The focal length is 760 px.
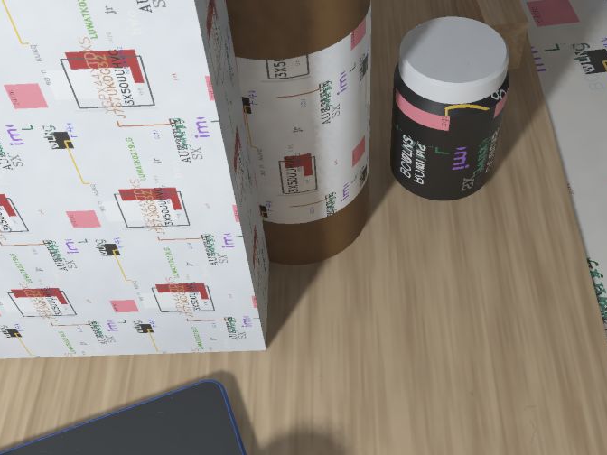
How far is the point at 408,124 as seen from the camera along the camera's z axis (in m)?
0.430

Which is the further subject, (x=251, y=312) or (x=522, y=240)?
(x=522, y=240)

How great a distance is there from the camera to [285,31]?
316mm

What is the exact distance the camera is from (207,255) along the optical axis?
0.345 metres

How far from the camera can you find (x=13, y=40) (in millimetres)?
249

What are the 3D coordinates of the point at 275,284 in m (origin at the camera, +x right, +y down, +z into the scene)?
(-0.016, 0.033, 0.442)

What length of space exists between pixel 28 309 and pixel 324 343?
0.155 metres

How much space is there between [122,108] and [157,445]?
18.4 cm

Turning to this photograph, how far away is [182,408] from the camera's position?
39.0 centimetres

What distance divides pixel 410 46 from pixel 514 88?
145mm

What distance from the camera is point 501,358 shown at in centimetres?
40.5

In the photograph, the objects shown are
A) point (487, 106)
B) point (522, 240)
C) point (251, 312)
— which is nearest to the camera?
point (251, 312)

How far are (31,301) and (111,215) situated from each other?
0.087 meters

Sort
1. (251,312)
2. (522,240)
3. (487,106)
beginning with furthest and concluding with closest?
(522,240)
(487,106)
(251,312)

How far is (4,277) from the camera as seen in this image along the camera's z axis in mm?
359

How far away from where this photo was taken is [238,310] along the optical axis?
1.255ft

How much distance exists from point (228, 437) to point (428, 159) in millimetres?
191

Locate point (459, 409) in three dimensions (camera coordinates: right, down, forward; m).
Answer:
(0.080, 0.093, 0.389)

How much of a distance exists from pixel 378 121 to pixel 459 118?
0.114 m

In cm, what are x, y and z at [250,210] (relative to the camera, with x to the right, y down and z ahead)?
(-2.5, -0.8, 36.7)

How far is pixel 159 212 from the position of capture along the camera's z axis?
320mm

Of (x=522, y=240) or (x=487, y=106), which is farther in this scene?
(x=522, y=240)
